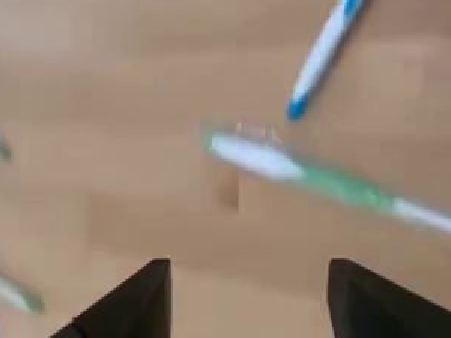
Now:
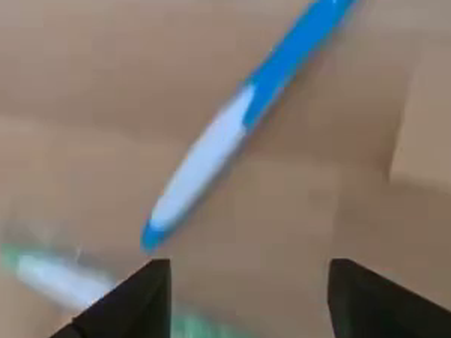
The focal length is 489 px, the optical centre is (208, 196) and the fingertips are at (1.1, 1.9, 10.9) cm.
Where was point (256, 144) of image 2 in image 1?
[361, 29]
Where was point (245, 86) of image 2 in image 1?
out of view
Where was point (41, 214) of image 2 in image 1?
[228, 111]
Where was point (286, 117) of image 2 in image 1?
[378, 6]
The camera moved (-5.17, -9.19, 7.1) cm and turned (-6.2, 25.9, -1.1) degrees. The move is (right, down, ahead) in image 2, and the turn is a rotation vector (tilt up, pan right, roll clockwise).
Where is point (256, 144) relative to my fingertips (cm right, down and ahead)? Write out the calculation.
In image 1: (361, 29)
Lens distortion: small
Corrected for the turn = (361, 29) rotated by (6.2, -25.9, 1.1) degrees = (140, -25)
Disparity in y = -25 - 144 = -169 px
Pixels from centre = -25 - 196 = -221 px
Depth = (focal length · move down - pixels from centre · move ahead) / disparity = (489 · (-9.19) - (-221) · 7.1) / (-169) = (-4493.91 - (-1569.1)) / (-169) = -2924.81 / (-169) = 17.3 cm
Right of the camera = (x - centre x) · depth / focal length = (256 - 208) · 17.3 / 489 = 1.7 cm
Down from the camera = (y - centre y) · depth / focal length = (144 - 196) · 17.3 / 489 = -1.8 cm
Offset = (right, down, depth) - fingertips = (1.7, -1.8, 17.3) - (1.1, 1.9, 10.9) = (0.6, -3.7, 6.4) cm
Would the fingertips close on that exact spot? no
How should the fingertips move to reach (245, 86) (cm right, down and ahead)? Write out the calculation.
In image 1: out of view, so can't triangulate
Depth ≈ 16.7 cm
Right of the camera = (x - centre x) · depth / focal length = (245 - 208) · 16.7 / 489 = 1.3 cm
Down from the camera = (y - centre y) · depth / focal length = (86 - 196) · 16.7 / 489 = -3.8 cm
Offset = (right, down, depth) - fingertips = (1.3, -3.8, 16.7) - (1.1, 1.9, 10.9) = (0.2, -5.7, 5.8) cm
Would the fingertips close on that exact spot? no
